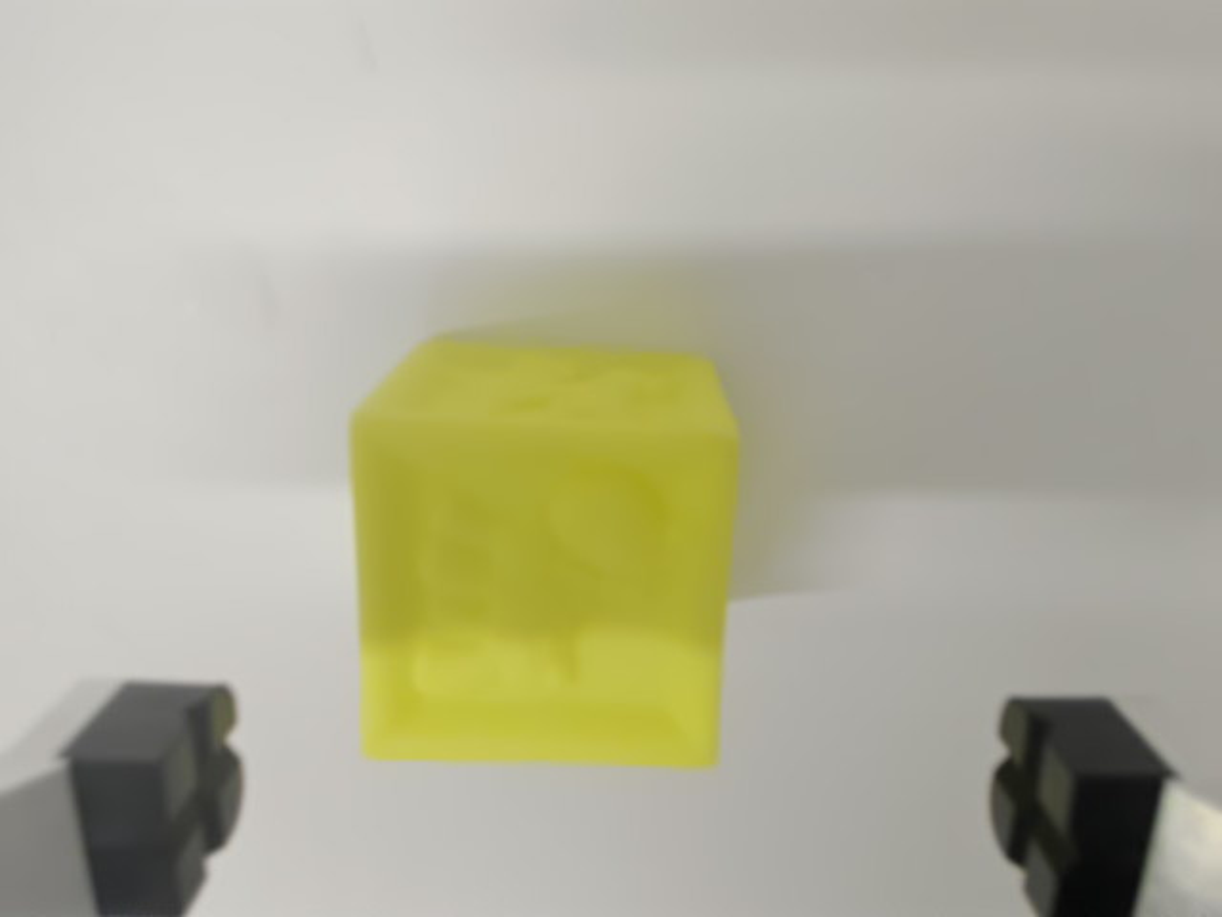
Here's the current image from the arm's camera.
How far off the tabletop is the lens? Approximately 17.9 cm
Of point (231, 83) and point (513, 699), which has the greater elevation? Point (513, 699)
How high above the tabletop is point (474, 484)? Approximately 4.8 cm
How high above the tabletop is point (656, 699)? Approximately 4.9 cm
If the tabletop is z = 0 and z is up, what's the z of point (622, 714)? Approximately 4.9 cm
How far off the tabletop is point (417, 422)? Approximately 4.8 cm
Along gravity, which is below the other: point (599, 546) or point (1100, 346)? Point (1100, 346)
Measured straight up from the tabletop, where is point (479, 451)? Approximately 4.7 cm
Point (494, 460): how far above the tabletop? Approximately 4.7 cm
